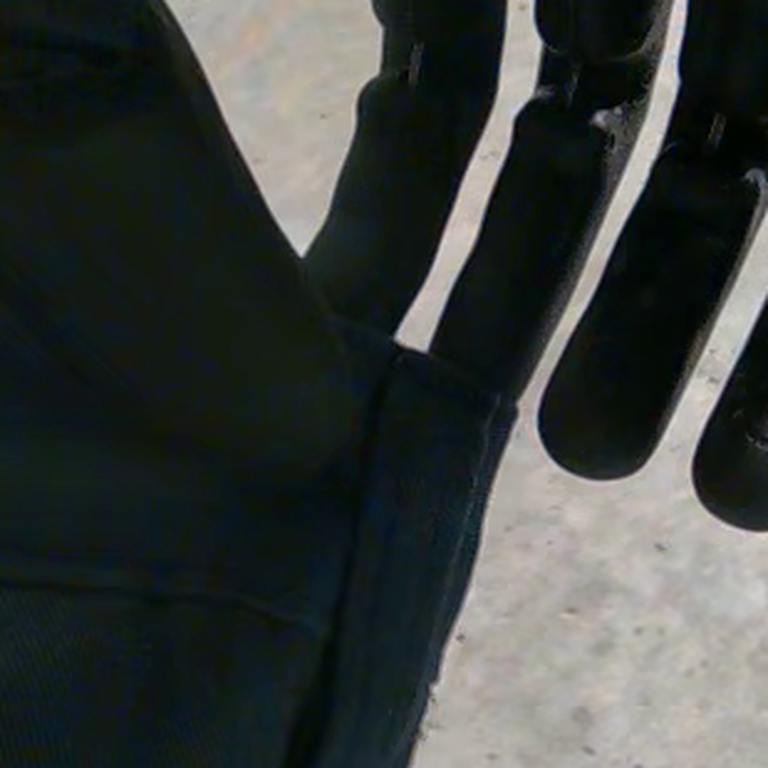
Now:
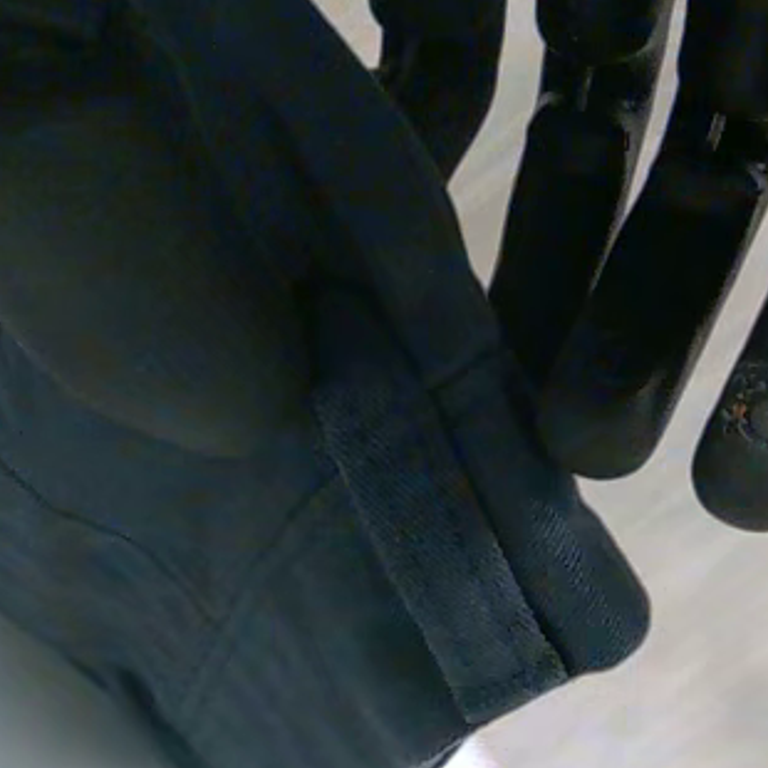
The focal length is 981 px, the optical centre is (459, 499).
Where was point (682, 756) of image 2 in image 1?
out of view
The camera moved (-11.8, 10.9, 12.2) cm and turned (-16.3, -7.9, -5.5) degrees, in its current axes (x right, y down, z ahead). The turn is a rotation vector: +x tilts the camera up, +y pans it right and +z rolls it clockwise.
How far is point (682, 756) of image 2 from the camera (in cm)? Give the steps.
In image 1: out of view, so can't triangulate
Depth ≈ 55.0 cm
